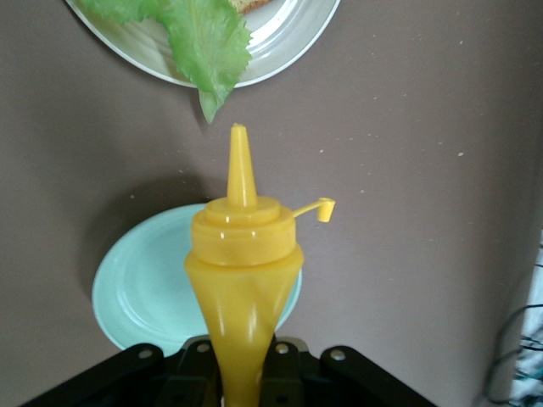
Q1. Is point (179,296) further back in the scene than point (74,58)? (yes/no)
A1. Yes

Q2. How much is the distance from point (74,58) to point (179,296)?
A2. 0.229 metres

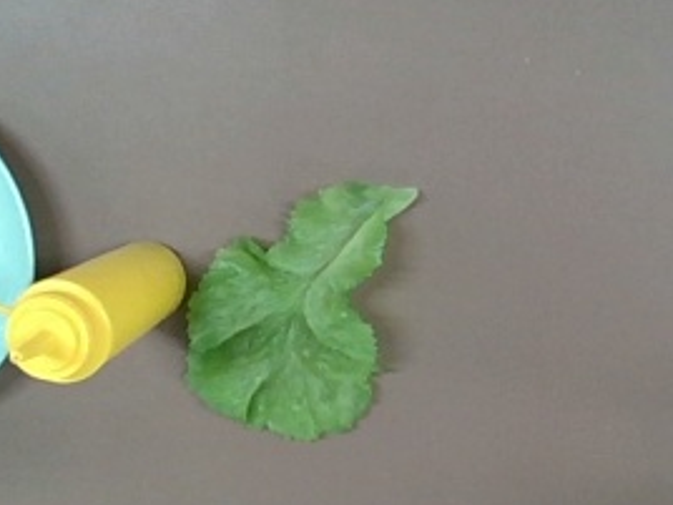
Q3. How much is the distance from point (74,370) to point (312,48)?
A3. 0.226 metres

